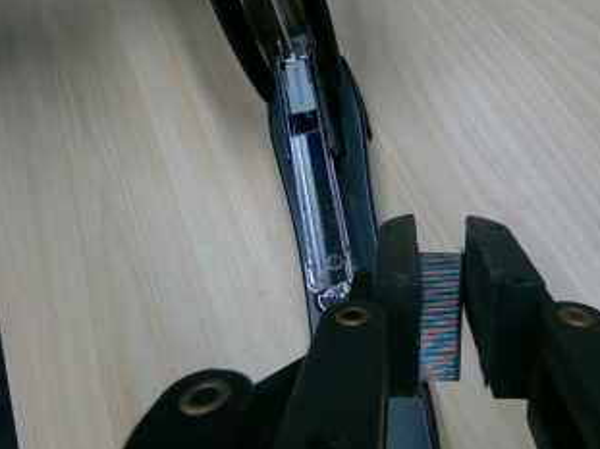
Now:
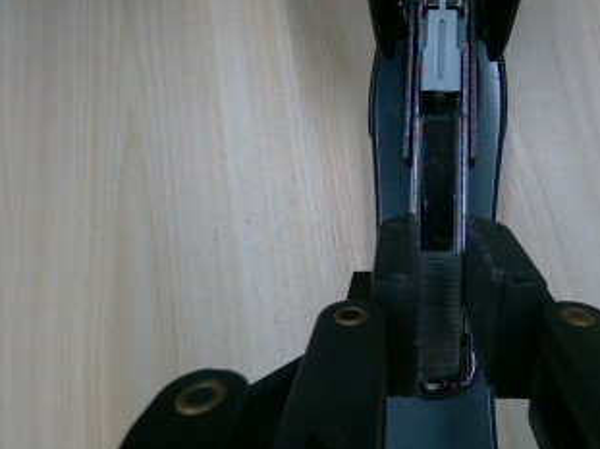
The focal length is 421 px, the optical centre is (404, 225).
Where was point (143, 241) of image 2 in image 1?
[128, 277]
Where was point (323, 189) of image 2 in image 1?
[252, 205]
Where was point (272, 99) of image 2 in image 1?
[203, 153]
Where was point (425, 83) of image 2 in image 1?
[293, 109]
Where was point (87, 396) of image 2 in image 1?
[108, 398]
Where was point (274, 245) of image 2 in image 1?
[226, 253]
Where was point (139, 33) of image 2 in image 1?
[96, 133]
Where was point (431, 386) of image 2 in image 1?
hidden
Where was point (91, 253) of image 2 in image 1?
[90, 296]
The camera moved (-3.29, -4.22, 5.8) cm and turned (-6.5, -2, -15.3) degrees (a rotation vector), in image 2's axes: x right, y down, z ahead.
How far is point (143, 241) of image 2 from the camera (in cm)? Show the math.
Match in image 1: (128, 277)
Lens distortion: small
Without the rotation = (128, 277) rotated by (6.5, 2, 15.3) degrees = (150, 158)
Shift in y = 158 - 241 = -83 px
Pixels from centre = 158 - 225 = -67 px
Depth = (focal length × move down - pixels from centre × move ahead) / shift = (421 × (-4.22) - (-67) × 5.8) / (-83) = (-1776.62 - (-388.6)) / (-83) = -1388.02 / (-83) = 16.7 cm
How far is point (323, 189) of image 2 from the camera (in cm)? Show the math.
Match in image 1: (252, 205)
Lens distortion: small
Without the rotation = (252, 205) rotated by (6.5, 2, 15.3) degrees = (283, 120)
Shift in y = 120 - 189 = -69 px
Pixels from centre = 120 - 225 = -105 px
Depth = (focal length × move down - pixels from centre × move ahead) / shift = (421 × (-4.22) - (-105) × 5.8) / (-69) = (-1776.62 - (-609)) / (-69) = -1167.62 / (-69) = 16.9 cm
